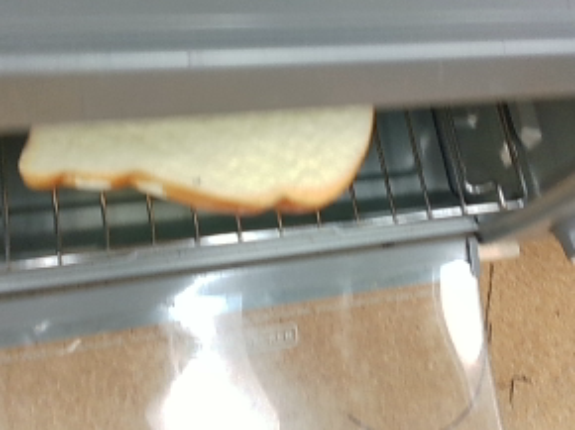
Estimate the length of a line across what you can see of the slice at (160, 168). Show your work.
Physical size ≈ 13.3 cm
Endpoints: (23, 177), (363, 156)
Size in pixels = √((363 - 23)² + (177 - 156)²) = 341 px
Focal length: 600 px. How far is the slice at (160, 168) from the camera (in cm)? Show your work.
Depth = focal length × physical size / size in pixels = 600 × 13.3 / 341 = 23.4 cm
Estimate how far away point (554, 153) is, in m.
0.28
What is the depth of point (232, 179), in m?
0.24
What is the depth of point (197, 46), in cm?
15.1
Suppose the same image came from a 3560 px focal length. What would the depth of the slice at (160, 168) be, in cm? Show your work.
Depth = focal length × physical size / size in pixels = 3560 × 13.3 / 341 = 138.9 cm
